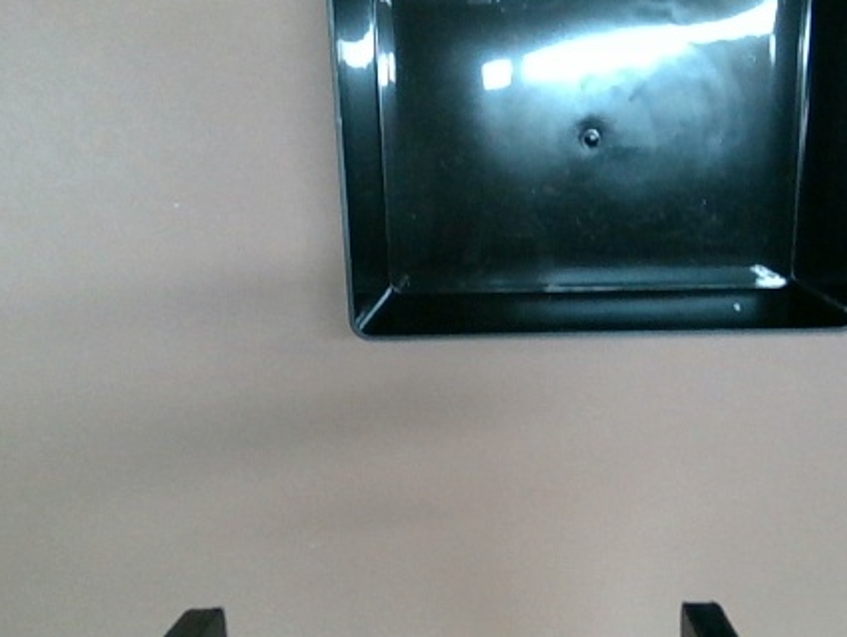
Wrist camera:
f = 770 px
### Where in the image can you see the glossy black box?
(x=603, y=118)

